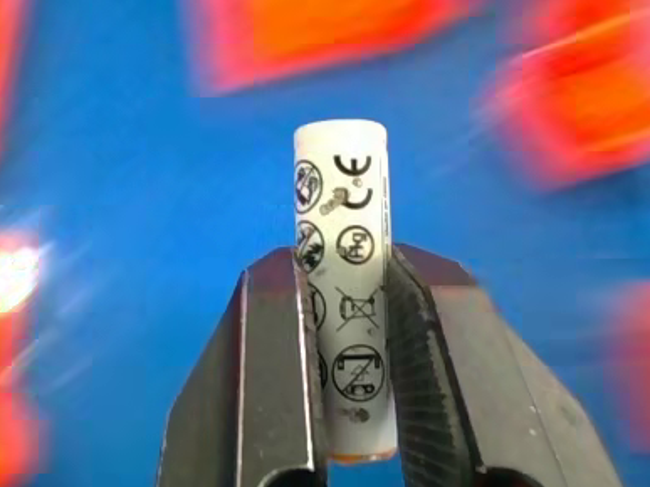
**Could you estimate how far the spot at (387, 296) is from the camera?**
9 centimetres

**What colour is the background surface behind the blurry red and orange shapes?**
blue

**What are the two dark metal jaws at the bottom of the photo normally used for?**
gripping and holding objects

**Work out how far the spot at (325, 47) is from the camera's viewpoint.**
16 centimetres

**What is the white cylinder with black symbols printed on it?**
a battery

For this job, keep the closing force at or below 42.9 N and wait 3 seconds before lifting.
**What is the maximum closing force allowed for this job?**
The maximum closing force allowed is 42.9 N.

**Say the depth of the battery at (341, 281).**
9 centimetres

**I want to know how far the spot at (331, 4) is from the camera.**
17 centimetres

